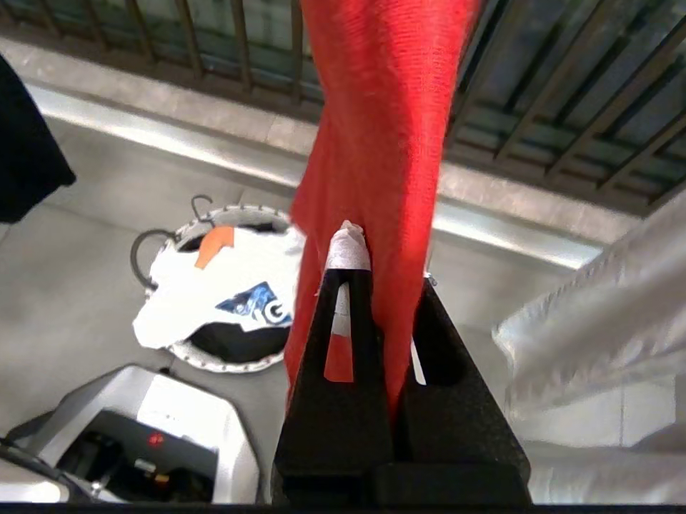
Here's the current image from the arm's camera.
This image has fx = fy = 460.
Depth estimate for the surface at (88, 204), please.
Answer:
124.4 cm.
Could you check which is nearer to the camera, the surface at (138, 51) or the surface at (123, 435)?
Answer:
The surface at (123, 435).
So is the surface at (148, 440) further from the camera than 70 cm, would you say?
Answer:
Yep.
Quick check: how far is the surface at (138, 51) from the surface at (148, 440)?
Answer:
89.7 cm.
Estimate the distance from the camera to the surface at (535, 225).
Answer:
109.7 cm.
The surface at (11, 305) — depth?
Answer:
114.4 cm.
